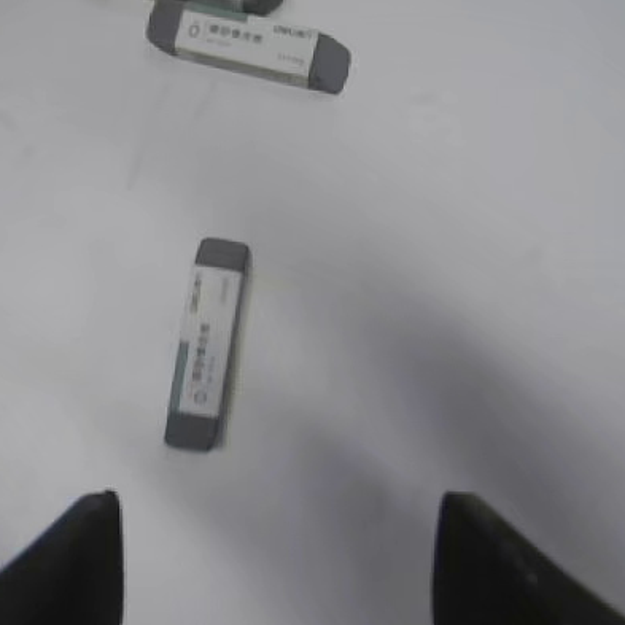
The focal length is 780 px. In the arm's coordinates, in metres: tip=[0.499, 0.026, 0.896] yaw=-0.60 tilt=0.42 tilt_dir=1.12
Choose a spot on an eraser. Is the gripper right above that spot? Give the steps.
Eraser: at (234, 42)
Going straight down, the gripper lands at: (294, 479)
Gap right in the image ≈ -0.018 m
Gap up in the image ≈ 0.132 m
Image right, in the arm's axes = (cos(yaw), sin(yaw)) = (cos(-0.60), sin(-0.60)) = (0.825, -0.565)
Image up, in the arm's axes = (-sin(yaw), cos(yaw)) = (0.565, 0.825)
Move = gap right × image right + gap up × image up = -0.018 × (0.825, -0.565) + 0.132 × (0.565, 0.825) = (0.060, 0.119) m
New position = tip + move = (0.499, 0.026) + (0.060, 0.119) = (0.559, 0.145) m
Length of the move = √(0.060² + 0.119²) = 0.133 m
Lined up (within 0.02 m)? 0.133 ≥ 0.02, so no
